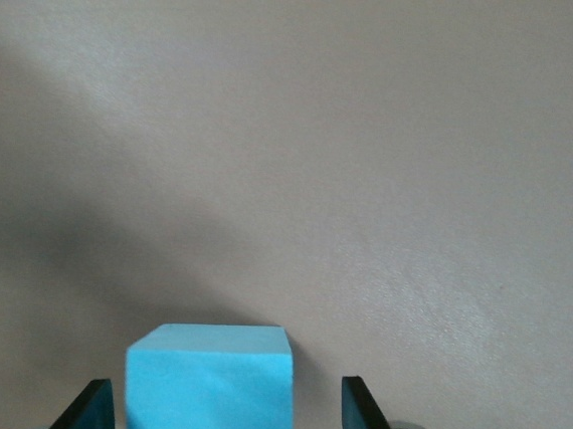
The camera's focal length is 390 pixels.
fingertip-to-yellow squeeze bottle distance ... not in view
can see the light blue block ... yes
